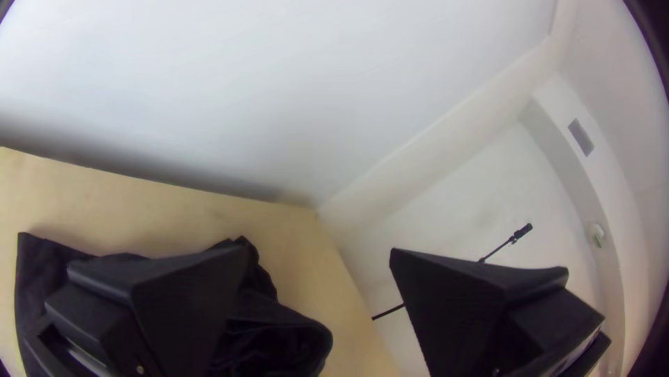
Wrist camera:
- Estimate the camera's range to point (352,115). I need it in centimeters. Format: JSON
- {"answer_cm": 53.5}
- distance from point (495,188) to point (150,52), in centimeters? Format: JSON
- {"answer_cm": 182.9}
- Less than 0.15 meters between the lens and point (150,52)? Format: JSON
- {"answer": false}
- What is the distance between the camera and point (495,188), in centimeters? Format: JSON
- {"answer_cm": 133.3}
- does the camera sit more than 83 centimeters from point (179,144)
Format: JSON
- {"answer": false}
